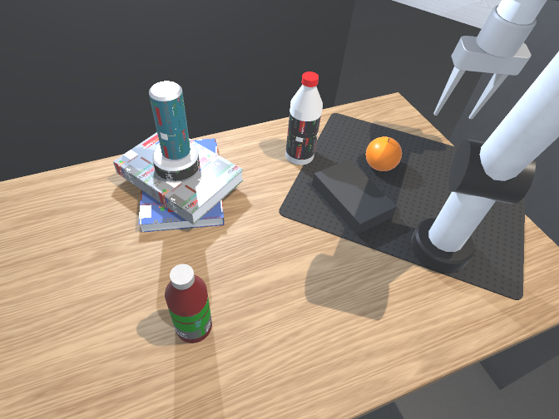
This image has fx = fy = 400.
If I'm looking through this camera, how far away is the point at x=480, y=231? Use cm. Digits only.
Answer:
77.7
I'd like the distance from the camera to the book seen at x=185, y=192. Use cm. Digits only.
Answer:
72.1
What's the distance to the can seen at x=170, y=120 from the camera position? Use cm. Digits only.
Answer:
65.0
